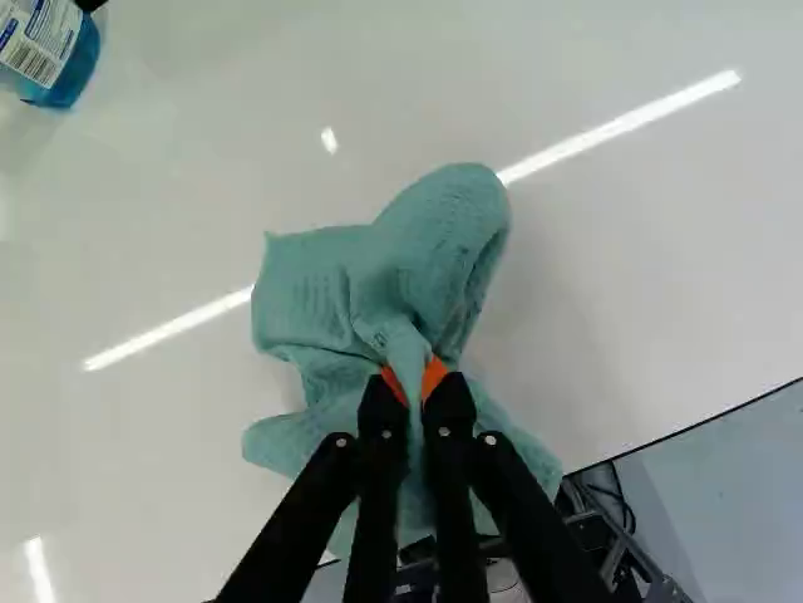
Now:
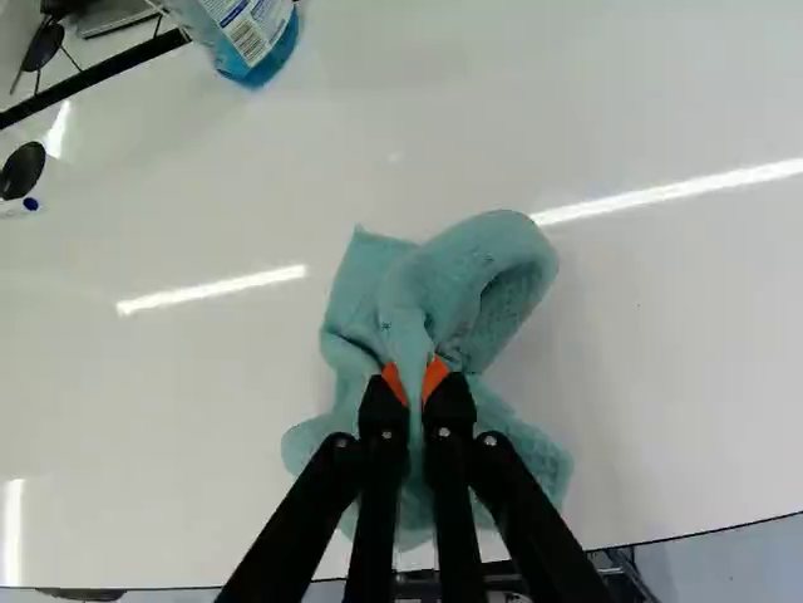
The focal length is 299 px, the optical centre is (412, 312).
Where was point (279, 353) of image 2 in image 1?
[119, 382]
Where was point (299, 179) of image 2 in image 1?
[113, 191]
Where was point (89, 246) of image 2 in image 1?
out of view
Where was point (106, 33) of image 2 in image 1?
out of view
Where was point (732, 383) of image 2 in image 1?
[570, 311]
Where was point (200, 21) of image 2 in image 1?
out of view
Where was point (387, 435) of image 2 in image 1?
on the gripper
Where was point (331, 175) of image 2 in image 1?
[143, 179]
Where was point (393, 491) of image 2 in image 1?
on the gripper
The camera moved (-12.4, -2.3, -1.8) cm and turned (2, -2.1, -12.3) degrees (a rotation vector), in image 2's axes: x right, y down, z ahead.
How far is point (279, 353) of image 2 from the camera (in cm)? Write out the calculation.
In image 1: (119, 382)
Lens distortion: small
Without the rotation = (119, 382) rotated by (-2, 2.1, 12.3) degrees = (129, 329)
Shift in x = 129 − 279 = -150 px
Pixels from centre = 129 − 412 = -283 px
Depth = (focal length × move right − pixels from centre × move ahead) ÷ shift = (299 × (-12.4) − (-283) × (-1.8)) ÷ (-150) = (-3707.6 − 509.4) ÷ (-150) = -4217 ÷ (-150) = 28.1 cm
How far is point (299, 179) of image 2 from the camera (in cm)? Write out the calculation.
In image 1: (113, 191)
Lens distortion: too large to triangulate
Depth by eye ≈ 30.3 cm
